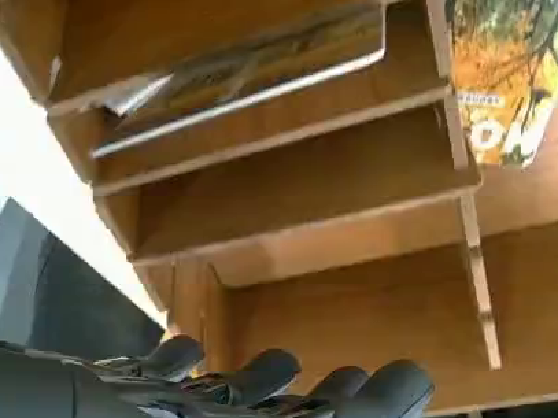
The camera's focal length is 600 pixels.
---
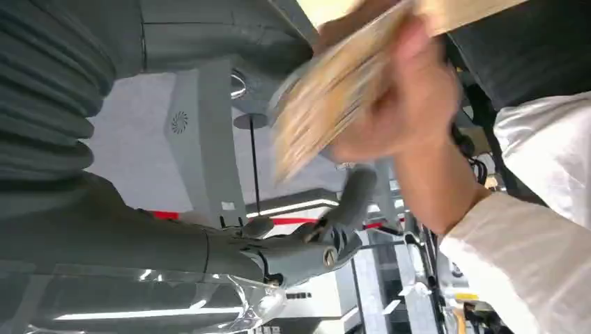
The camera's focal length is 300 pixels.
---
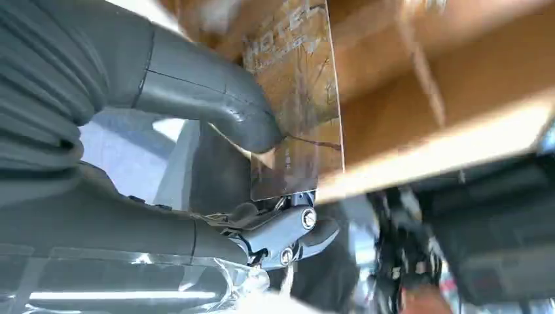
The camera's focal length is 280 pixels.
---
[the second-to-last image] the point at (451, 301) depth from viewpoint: 144 cm
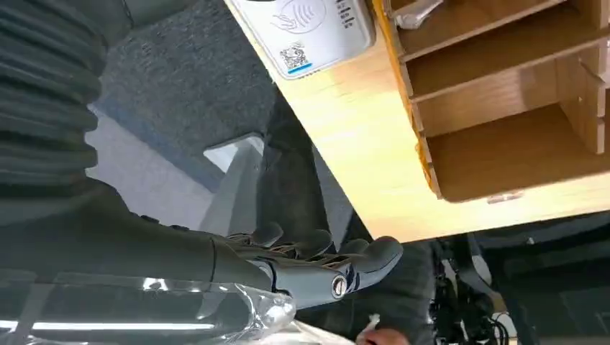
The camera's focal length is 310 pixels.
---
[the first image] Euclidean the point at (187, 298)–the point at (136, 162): 7 cm
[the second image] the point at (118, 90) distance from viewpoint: 170 cm
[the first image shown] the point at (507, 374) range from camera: 20 cm
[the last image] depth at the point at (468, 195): 22 cm
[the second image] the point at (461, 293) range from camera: 142 cm
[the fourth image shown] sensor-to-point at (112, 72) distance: 121 cm
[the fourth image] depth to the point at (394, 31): 18 cm
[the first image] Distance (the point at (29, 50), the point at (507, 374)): 18 cm
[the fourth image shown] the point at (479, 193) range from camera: 22 cm
